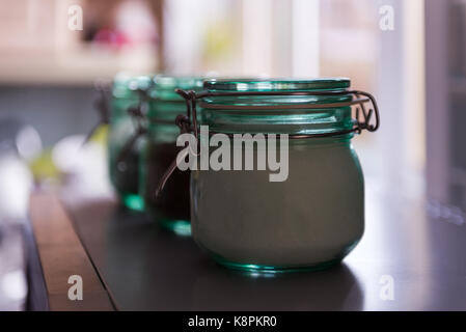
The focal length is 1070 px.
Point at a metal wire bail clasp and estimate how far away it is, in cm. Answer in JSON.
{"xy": [357, 102], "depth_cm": 65.2}
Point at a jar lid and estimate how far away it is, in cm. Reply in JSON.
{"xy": [276, 84], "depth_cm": 62.2}
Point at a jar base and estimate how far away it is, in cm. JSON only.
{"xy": [275, 268], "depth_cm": 62.5}
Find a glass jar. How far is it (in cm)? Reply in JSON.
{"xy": [293, 201], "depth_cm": 61.2}
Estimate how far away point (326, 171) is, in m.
0.623
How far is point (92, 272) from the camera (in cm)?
65.1
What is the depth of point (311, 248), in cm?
61.6
